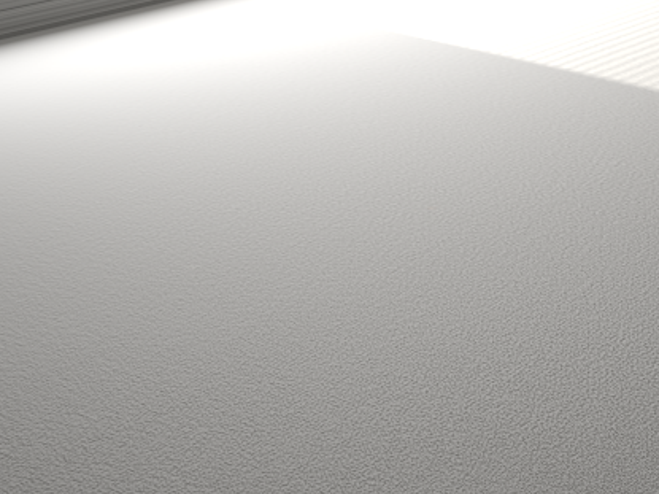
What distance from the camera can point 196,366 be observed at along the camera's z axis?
6.69 feet

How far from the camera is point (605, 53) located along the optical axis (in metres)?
3.67

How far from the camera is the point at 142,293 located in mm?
2328

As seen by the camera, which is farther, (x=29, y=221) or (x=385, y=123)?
(x=385, y=123)

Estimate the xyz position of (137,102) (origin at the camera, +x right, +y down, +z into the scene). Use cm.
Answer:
(-49, -37, 361)

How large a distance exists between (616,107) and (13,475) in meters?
1.79

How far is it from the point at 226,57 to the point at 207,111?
25.1 inches

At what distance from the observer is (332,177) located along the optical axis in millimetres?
2835

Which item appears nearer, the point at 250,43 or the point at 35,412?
the point at 35,412

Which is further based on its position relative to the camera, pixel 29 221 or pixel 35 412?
pixel 29 221

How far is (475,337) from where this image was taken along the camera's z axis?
2035mm

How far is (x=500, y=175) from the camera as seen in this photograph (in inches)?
108

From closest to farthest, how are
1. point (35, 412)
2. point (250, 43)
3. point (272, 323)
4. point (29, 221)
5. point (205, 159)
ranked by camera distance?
point (35, 412), point (272, 323), point (29, 221), point (205, 159), point (250, 43)

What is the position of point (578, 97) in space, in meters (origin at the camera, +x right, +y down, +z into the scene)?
(0.58, -0.34, 3.25)

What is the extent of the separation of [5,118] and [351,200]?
1.26 m

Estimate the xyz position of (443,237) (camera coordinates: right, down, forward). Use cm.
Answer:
(20, -2, 244)

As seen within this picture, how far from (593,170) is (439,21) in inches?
66.1

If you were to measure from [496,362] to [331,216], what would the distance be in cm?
72

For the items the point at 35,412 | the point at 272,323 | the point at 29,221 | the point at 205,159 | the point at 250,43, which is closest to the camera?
the point at 35,412

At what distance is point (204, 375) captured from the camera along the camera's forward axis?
201cm

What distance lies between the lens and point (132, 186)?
2.90m

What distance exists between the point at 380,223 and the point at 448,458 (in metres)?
0.87

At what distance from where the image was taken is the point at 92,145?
10.6 feet
